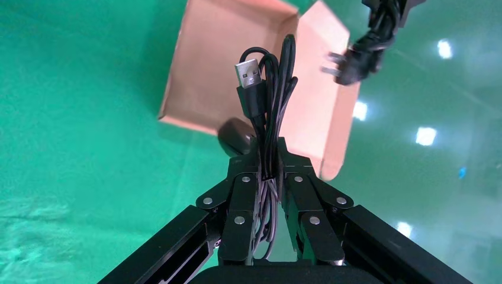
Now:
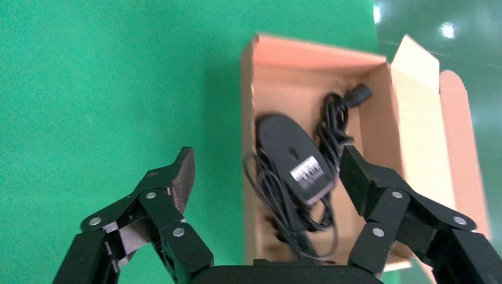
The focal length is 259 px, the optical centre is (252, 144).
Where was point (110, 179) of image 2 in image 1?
[76, 25]
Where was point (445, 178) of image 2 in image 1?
[325, 118]
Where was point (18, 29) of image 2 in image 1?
out of view
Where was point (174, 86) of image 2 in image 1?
out of view
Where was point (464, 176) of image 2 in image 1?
[340, 122]
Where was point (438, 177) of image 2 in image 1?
[320, 115]
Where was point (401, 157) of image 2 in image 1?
hidden
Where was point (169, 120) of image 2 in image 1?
[127, 1]
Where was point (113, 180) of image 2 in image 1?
[78, 27]
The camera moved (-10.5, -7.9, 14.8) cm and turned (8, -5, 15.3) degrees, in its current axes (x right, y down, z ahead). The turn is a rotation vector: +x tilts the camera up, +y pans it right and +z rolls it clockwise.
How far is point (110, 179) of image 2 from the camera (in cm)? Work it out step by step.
Match in image 1: (76, 25)
Lens distortion: small
With the camera's turn undone = (76, 25) rotated by (-8, 5, -15.3) degrees = (95, 113)
Shift in y = 113 - 179 = -66 px
Pixels from centre = 113 - 144 = -31 px
Depth = (focal length * move down - pixels from centre * move ahead) / shift = (259 * (-7.9) - (-31) * 14.8) / (-66) = (-2046.1 - (-458.8)) / (-66) = -1587.3 / (-66) = 24.1 cm
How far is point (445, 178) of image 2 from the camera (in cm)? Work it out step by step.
Match in image 1: (325, 118)
Lens distortion: small
With the camera's turn undone = (325, 118) rotated by (-8, 5, -15.3) degrees = (344, 132)
Shift in x = 344 - 445 = -101 px
Pixels from centre = 344 - 252 = 92 px
Depth = (focal length * move right - pixels from centre * move ahead) / shift = (259 * (-10.5) - 92 * 14.8) / (-101) = (-2719.5 - 1361.6) / (-101) = -4081.1 / (-101) = 40.4 cm
